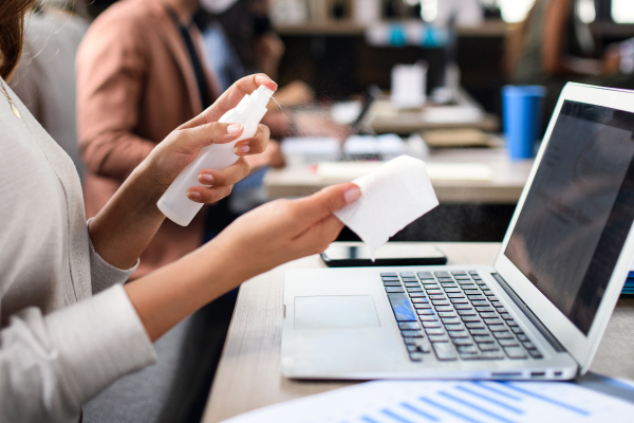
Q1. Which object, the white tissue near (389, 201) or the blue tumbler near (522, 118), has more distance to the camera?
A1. The blue tumbler.

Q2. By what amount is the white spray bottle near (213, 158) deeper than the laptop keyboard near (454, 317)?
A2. 9.6 centimetres.

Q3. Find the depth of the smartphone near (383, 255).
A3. 81.5 centimetres.

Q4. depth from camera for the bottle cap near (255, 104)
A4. 71.3 centimetres.

